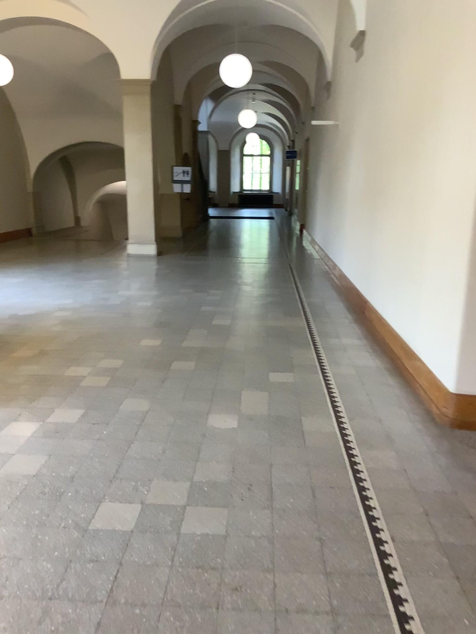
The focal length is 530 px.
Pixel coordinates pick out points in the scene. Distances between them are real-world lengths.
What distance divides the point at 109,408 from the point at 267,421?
1.03 meters

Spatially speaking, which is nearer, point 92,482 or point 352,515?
point 352,515

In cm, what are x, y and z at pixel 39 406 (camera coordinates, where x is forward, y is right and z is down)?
(345, -129, 63)

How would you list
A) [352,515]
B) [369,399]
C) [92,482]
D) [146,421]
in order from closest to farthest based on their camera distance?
[352,515]
[92,482]
[146,421]
[369,399]

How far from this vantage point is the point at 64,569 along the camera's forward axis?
2020 mm

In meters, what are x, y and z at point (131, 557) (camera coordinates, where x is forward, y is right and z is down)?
(2.09, -0.42, 0.98)

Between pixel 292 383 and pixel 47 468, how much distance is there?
6.14 feet

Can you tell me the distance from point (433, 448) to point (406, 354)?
1354mm

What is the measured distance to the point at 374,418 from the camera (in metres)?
3.38

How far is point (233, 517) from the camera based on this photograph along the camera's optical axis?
2.35 metres

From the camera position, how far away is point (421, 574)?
2.02 meters

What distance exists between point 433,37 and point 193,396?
3.28m

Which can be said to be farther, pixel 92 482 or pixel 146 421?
pixel 146 421

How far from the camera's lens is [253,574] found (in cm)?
202

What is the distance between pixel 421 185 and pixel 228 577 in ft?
11.1

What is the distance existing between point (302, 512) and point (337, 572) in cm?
39

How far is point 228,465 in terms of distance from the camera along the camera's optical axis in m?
2.79

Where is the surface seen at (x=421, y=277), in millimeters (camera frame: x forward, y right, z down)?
(4078, 1424, -252)

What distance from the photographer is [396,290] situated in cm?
484

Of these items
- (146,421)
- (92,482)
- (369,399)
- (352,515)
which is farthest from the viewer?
(369,399)

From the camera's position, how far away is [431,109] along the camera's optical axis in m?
4.08

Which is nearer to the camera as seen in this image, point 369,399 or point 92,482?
point 92,482

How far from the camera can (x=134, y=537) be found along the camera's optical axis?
2.20 meters
